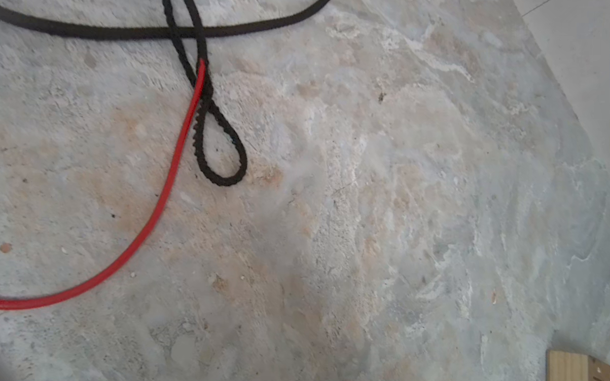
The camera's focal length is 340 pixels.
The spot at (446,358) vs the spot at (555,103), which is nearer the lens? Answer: spot at (446,358)
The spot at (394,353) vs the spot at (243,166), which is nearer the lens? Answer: spot at (243,166)
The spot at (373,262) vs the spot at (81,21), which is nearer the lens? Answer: spot at (81,21)
